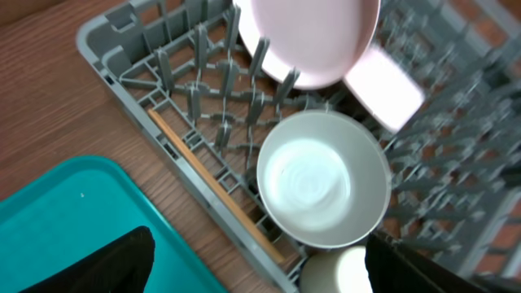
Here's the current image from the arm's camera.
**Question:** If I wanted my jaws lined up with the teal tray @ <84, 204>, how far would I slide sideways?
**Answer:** 20.6 centimetres to the left

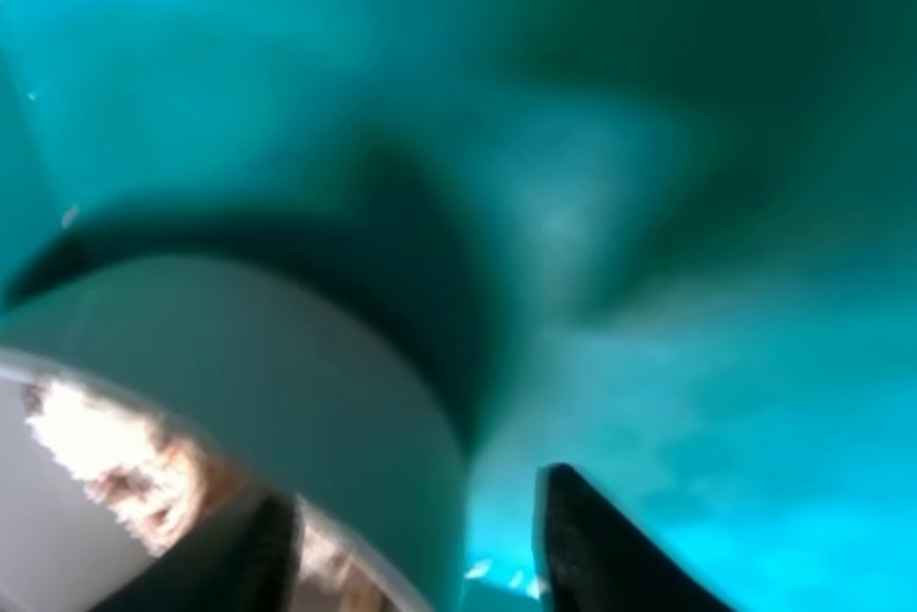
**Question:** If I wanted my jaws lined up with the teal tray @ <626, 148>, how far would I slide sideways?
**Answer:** 3.0 centimetres to the right

